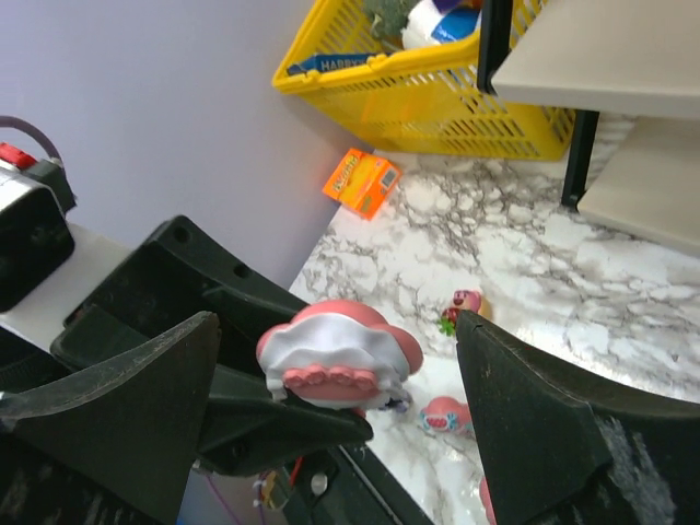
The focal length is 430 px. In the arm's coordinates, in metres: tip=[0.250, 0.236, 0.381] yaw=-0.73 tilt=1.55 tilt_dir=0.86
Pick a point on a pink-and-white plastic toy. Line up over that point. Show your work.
Pink-and-white plastic toy: at (339, 356)
Spot straight below the gripper: (335, 321)
Gap right in the image ≈ 0.003 m
Gap up in the image ≈ -0.014 m
Image right, in the arm's axes = (cos(yaw), sin(yaw)) = (cos(-0.73), sin(-0.73)) = (0.745, -0.667)
Image up, in the arm's axes = (-sin(yaw), cos(yaw)) = (0.667, 0.745)
Move = gap right × image right + gap up × image up = 0.003 × (0.745, -0.667) + (-0.014) × (0.667, 0.745) = (-0.007, -0.012) m
Target = tip + move = (0.250, 0.236) + (-0.007, -0.012) = (0.243, 0.224) m
Length of the move = √((-0.007)² + (-0.012)²) = 0.014 m
Lined up to begin with (within 0.02 m)? 0.014 < 0.02, so yes
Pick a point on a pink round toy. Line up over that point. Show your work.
Pink round toy: at (445, 415)
Spot straight below the gripper: (335, 321)
Gap right in the image ≈ -0.135 m (measured parallel to the ground, though from here the point appears right of the landing spot)
Gap up in the image ≈ 0.078 m (measured parallel to the ground, though from here the point appears below the landing spot)
Image right, in the arm's axes = (cos(yaw), sin(yaw)) = (cos(-0.73), sin(-0.73)) = (0.745, -0.667)
Image up, in the arm's axes = (-sin(yaw), cos(yaw)) = (0.667, 0.745)
Move = gap right × image right + gap up × image up = -0.135 × (0.745, -0.667) + 0.078 × (0.667, 0.745) = (-0.049, 0.148) m
Target = tip + move = (0.250, 0.236) + (-0.049, 0.148) = (0.201, 0.384) m
Length of the move = √((-0.049)² + 0.148²) = 0.156 m
Lined up to begin with (within 0.02 m)? 0.156 ≥ 0.02, so no
